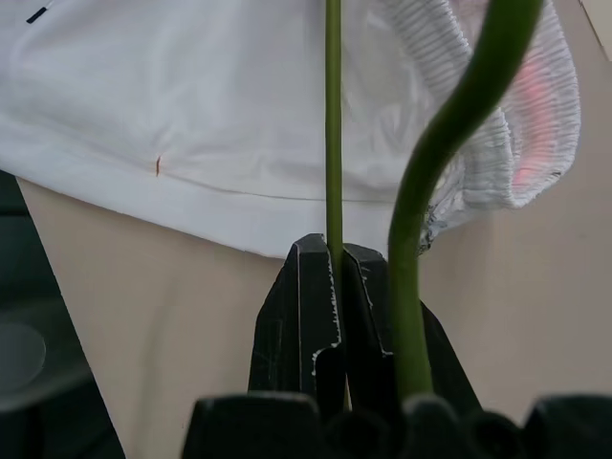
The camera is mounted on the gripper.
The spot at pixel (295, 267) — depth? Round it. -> Looks like 0.07 meters.
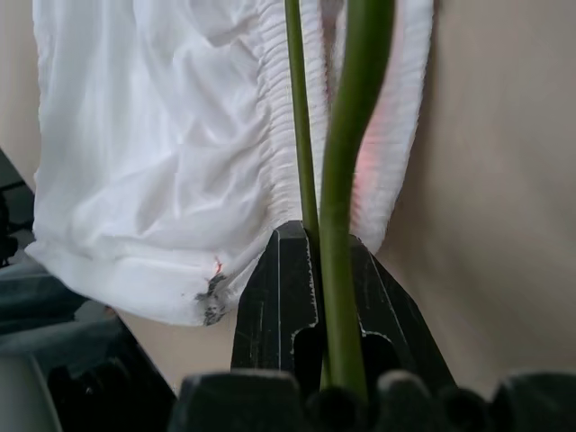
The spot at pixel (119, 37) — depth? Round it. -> Looks like 0.22 meters.
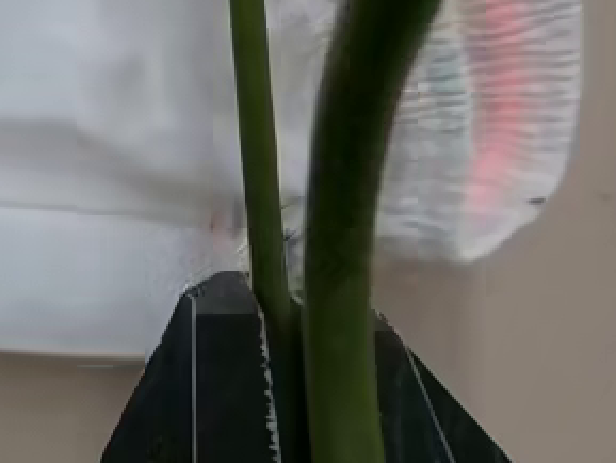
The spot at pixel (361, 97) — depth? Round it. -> Looks like 0.06 meters.
